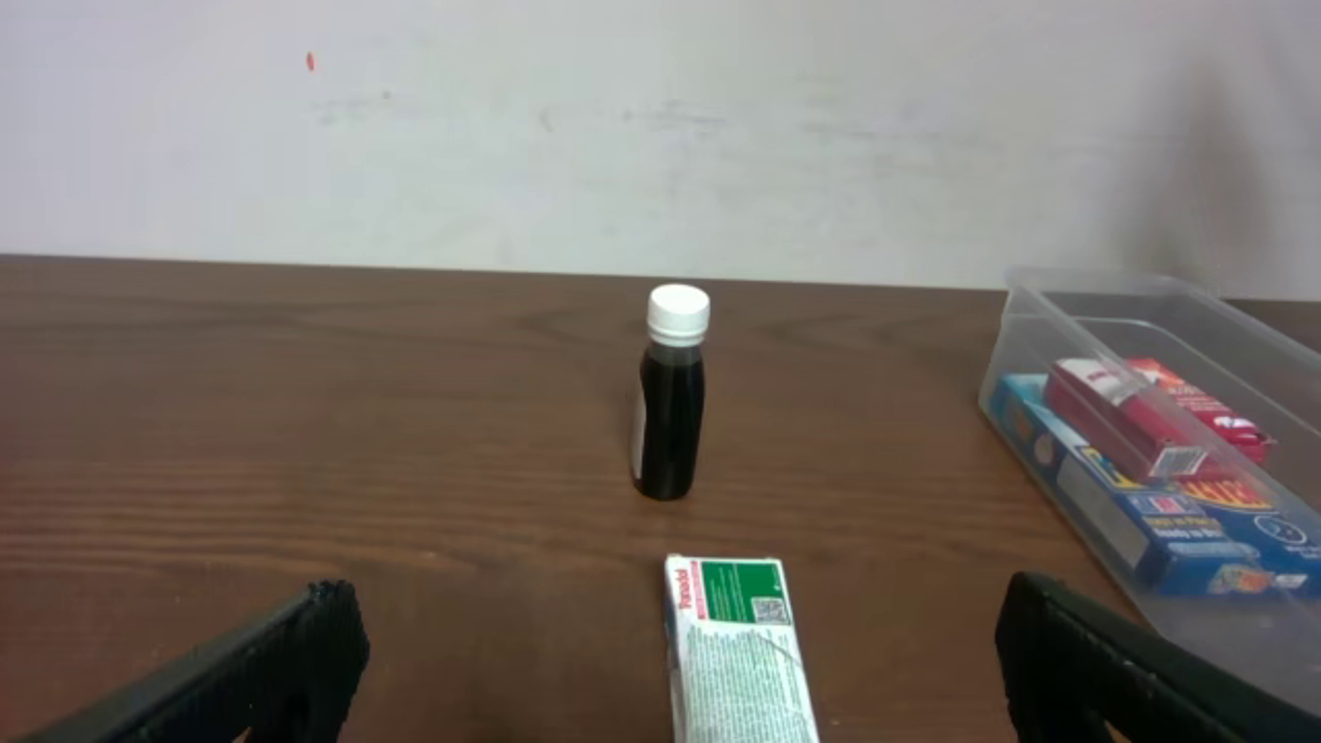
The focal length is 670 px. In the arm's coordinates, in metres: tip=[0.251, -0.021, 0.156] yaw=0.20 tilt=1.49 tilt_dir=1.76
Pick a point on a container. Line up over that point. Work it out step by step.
Container: pixel (1231, 601)
Going straight down, the gripper lands: below the image
Gap right in the image ≈ 0.250 m
Gap up in the image ≈ 0.124 m
Image right, in the arm's axes = (cos(yaw), sin(yaw)) = (cos(0.20), sin(0.20)) = (0.980, 0.199)
Image up, in the arm's axes = (-sin(yaw), cos(yaw)) = (-0.199, 0.980)
Move = gap right × image right + gap up × image up = 0.250 × (0.980, 0.199) + 0.124 × (-0.199, 0.980) = (0.220, 0.171) m
New position = tip + move = (0.251, -0.021) + (0.220, 0.171) = (0.471, 0.150) m
Length of the move = √(0.220² + 0.171²) = 0.279 m
Lined up before moving (within 0.02 m)? 0.279 ≥ 0.02, so no
